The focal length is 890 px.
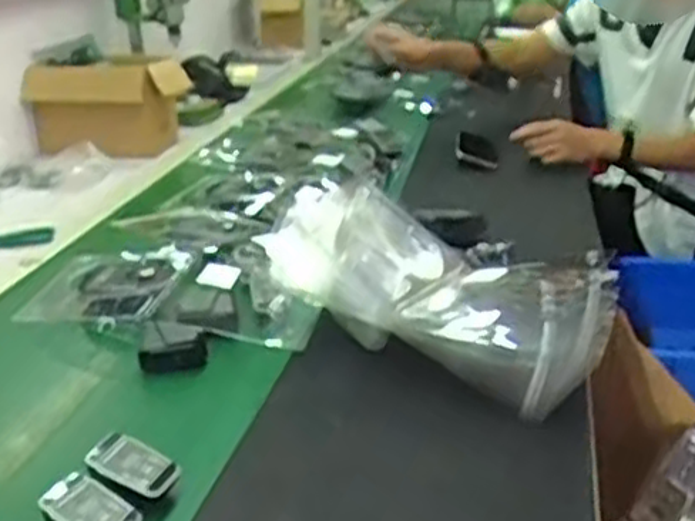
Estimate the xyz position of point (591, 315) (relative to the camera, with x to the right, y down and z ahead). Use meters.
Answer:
(0.238, 0.053, 0.862)

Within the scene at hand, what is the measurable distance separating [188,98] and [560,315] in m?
1.230

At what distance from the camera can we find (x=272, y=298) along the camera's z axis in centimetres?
97.7

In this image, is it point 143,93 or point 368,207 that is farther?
point 143,93

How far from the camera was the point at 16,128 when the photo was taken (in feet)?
5.274

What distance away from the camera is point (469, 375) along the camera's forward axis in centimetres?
82.3

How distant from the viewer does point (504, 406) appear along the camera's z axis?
0.817m

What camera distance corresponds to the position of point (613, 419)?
1.221 m

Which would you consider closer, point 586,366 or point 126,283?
point 586,366

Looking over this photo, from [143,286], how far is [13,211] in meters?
0.475

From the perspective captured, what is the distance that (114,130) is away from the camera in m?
1.665

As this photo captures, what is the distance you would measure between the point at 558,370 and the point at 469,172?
2.972ft

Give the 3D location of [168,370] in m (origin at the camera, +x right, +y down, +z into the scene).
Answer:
(-0.184, 0.113, 0.918)

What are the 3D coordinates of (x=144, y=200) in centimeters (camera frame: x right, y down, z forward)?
(-33.2, -9.9, 146.3)

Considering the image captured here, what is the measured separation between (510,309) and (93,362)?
1.561 ft

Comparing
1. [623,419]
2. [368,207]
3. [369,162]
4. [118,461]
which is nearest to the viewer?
[118,461]

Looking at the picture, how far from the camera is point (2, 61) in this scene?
157.2 cm

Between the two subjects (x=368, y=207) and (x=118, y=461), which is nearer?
(x=118, y=461)

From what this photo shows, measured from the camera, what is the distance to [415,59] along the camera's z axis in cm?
188.1

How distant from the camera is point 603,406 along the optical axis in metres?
1.213

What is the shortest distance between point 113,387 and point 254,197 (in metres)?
0.478

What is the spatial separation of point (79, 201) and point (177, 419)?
2.052 ft

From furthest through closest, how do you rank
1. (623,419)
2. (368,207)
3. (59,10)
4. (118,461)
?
(59,10), (623,419), (368,207), (118,461)
